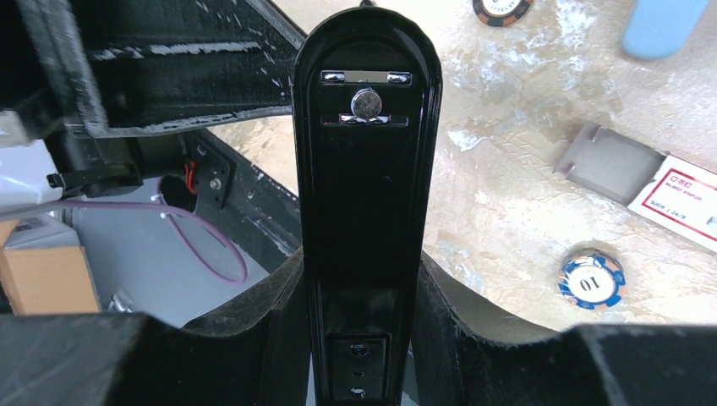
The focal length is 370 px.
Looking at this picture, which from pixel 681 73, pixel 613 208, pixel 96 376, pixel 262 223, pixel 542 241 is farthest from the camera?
pixel 262 223

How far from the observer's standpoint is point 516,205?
278mm

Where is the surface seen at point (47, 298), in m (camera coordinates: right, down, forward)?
(-0.575, 0.163, 0.656)

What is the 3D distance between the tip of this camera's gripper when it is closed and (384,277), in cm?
3.4

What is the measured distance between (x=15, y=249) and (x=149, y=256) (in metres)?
0.251

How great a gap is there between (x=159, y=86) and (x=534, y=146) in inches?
9.29

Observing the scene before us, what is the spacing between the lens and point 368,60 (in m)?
0.084

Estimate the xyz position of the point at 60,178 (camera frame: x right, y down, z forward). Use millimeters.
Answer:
(-280, -27, 333)

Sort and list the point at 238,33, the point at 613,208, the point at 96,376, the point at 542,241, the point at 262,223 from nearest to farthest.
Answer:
the point at 96,376
the point at 238,33
the point at 613,208
the point at 542,241
the point at 262,223

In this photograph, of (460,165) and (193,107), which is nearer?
(193,107)

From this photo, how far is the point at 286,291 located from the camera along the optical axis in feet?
0.307

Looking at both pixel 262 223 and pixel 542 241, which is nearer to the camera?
pixel 542 241

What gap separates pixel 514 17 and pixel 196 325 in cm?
26.4

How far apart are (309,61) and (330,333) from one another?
0.285 feet

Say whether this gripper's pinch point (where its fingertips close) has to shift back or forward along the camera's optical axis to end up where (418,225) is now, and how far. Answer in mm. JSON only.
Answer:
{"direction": "back", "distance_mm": 41}

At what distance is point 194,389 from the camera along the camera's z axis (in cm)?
4.6

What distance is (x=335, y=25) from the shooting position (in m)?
0.082

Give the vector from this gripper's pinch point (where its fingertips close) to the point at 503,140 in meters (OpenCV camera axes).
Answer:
(0.104, -0.076, 0.122)

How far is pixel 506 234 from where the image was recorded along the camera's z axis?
0.288 m

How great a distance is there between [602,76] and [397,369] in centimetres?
21.8

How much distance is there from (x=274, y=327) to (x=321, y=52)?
60mm

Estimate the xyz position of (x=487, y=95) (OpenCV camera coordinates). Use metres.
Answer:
(0.089, -0.083, 0.268)

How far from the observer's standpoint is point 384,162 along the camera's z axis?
0.314 feet

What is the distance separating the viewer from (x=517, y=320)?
75mm

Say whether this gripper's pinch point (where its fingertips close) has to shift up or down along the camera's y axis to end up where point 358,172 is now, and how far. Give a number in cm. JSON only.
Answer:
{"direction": "up", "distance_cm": 3.6}

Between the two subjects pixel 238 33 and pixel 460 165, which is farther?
pixel 460 165

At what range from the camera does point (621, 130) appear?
0.231m
